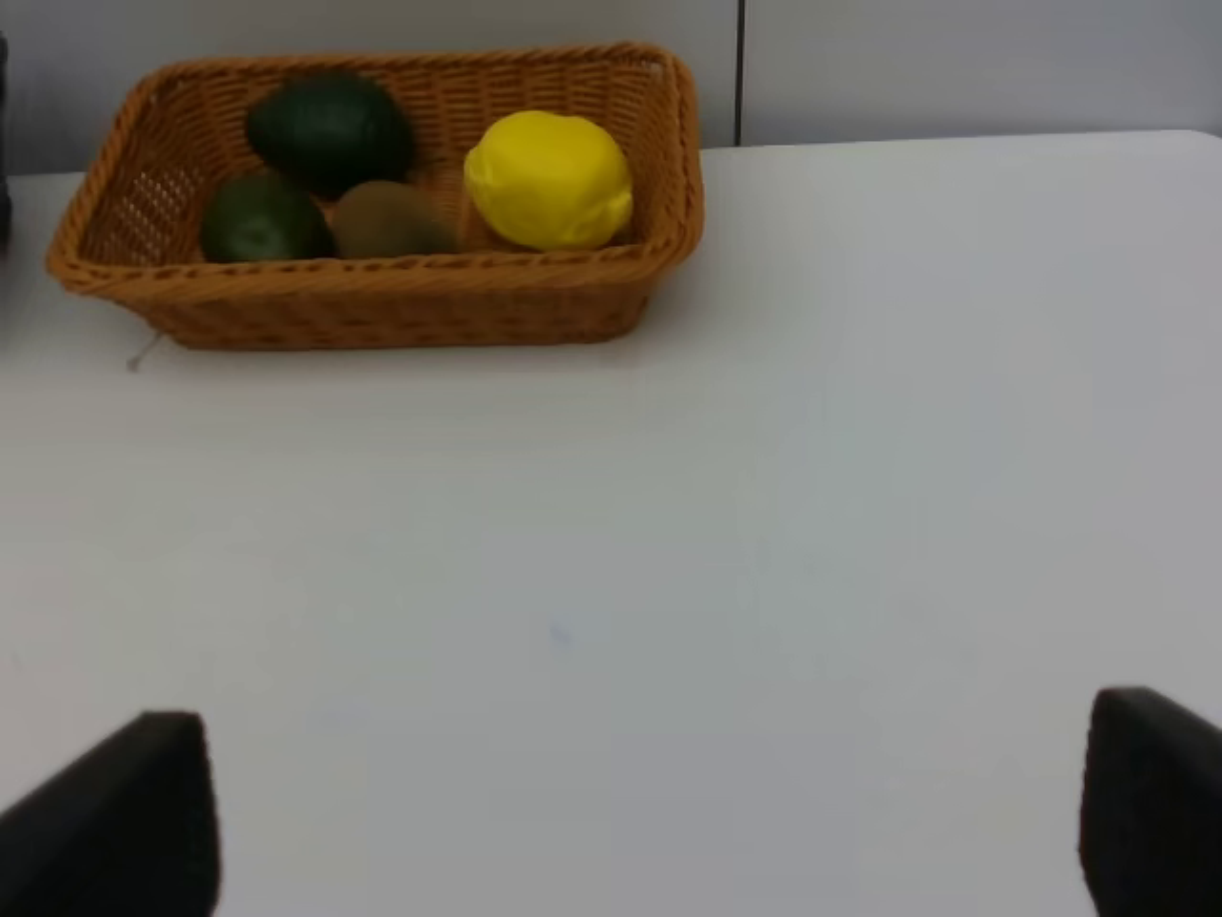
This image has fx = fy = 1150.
* **the tan basket estimated length:** 299 millimeters
